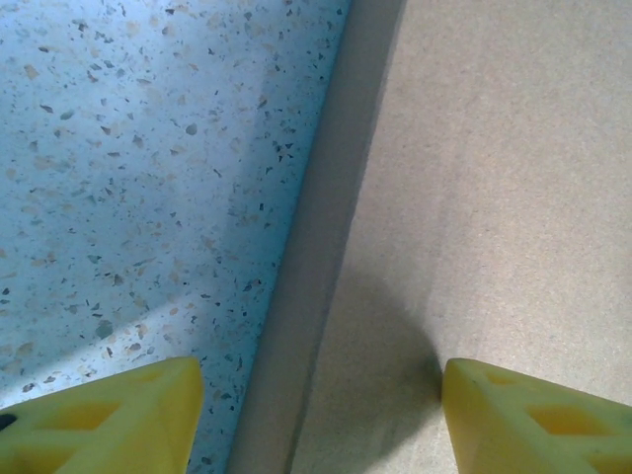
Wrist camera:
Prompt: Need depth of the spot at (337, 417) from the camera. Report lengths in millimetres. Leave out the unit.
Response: 80

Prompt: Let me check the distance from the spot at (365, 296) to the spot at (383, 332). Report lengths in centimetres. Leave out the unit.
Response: 0.9

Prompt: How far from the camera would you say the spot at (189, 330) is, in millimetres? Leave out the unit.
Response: 118

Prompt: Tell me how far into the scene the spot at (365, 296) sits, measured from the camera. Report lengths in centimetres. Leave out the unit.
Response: 8.2

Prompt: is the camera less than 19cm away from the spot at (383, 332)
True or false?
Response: true

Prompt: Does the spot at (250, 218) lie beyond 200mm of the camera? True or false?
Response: false

